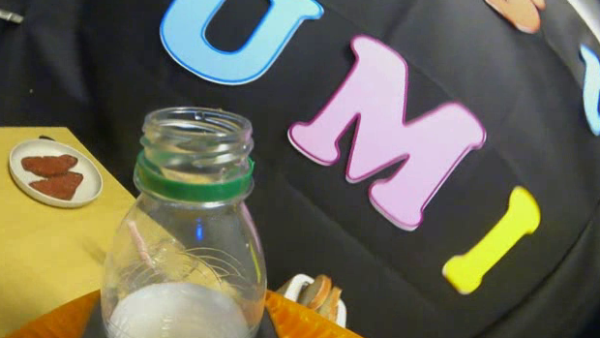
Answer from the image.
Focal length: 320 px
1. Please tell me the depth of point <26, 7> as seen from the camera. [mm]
579 millimetres
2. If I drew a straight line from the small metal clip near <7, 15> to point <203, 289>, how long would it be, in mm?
1082 millimetres
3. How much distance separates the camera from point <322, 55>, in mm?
603 millimetres
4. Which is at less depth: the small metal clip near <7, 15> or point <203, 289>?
point <203, 289>
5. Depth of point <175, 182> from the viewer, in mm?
83 millimetres
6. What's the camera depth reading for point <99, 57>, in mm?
642 millimetres
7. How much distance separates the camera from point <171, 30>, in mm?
614 millimetres
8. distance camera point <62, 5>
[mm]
623 millimetres
